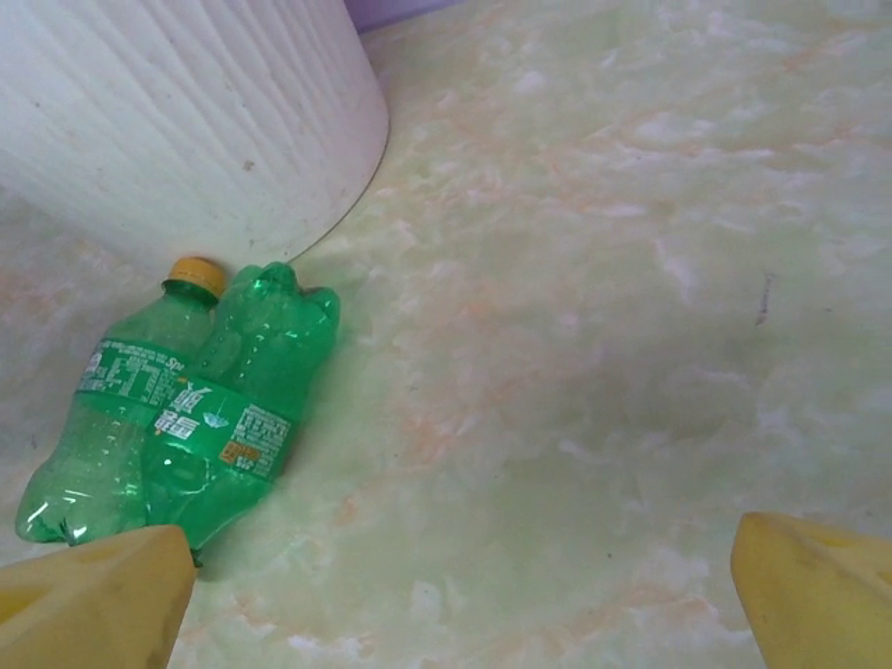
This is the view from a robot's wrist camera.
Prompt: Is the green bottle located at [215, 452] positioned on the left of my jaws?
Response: Yes

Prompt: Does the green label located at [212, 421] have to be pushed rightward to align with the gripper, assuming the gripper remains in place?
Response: Yes

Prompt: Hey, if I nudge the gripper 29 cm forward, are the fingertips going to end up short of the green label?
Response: No

